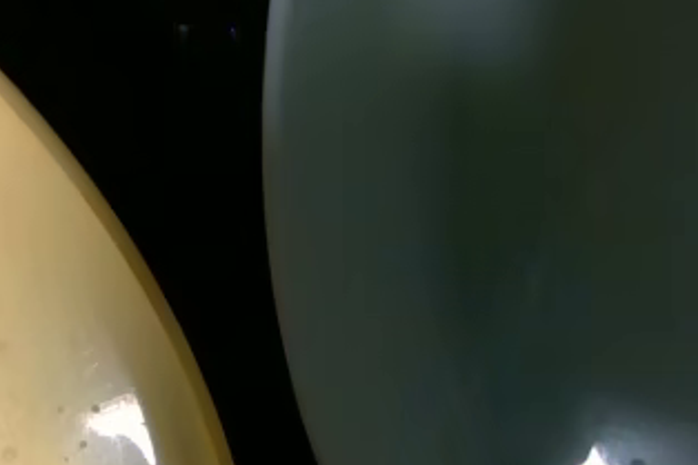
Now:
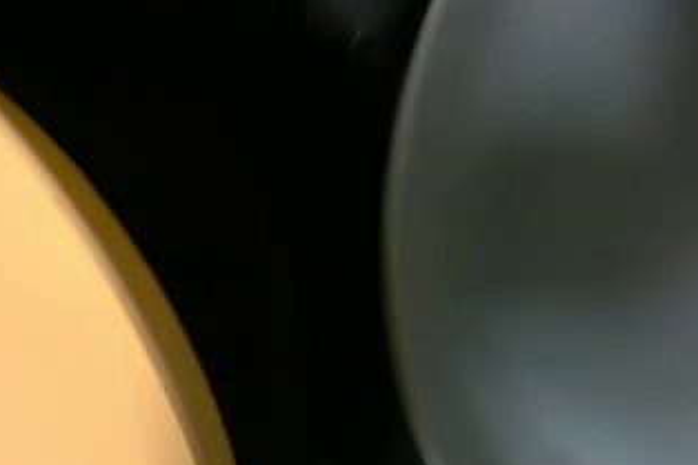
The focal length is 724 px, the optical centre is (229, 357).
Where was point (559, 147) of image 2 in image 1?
[437, 72]
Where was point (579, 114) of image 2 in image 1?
[454, 12]
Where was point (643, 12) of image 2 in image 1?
out of view
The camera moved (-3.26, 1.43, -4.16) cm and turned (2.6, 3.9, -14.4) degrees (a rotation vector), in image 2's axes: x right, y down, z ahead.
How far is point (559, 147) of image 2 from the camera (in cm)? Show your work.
Match in image 1: (437, 72)
Lens distortion: small
Without the rotation = (437, 72) rotated by (-2.6, -3.9, 14.4) degrees = (440, 166)
Parallax in x = 440 - 559 = -119 px
Pixels from centre = 440 - 229 = 211 px
Depth = (focal length * move right - pixels from centre * move ahead) / parallax = (724 * (-3.26) - 211 * (-4.16)) / (-119) = (-2360.24 - (-877.76)) / (-119) = -1482.48 / (-119) = 12.5 cm
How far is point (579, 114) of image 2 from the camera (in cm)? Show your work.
Match in image 1: (454, 12)
Lens distortion: small
Without the rotation = (454, 12) rotated by (-2.6, -3.9, 14.4) degrees = (469, 116)
Parallax in x = 469 - 579 = -110 px
Pixels from centre = 469 - 229 = 240 px
Depth = (focal length * move right - pixels from centre * move ahead) / parallax = (724 * (-3.26) - 240 * (-4.16)) / (-110) = (-2360.24 - (-998.4)) / (-110) = -1361.84 / (-110) = 12.4 cm
